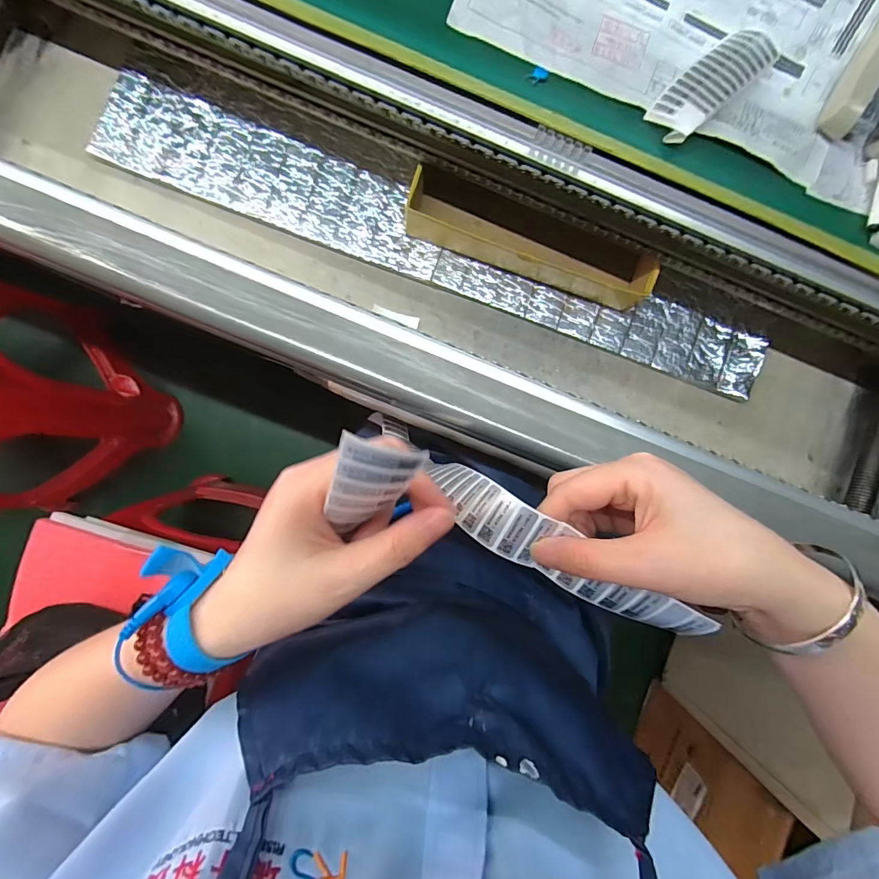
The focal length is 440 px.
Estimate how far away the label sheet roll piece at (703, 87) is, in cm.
30.7
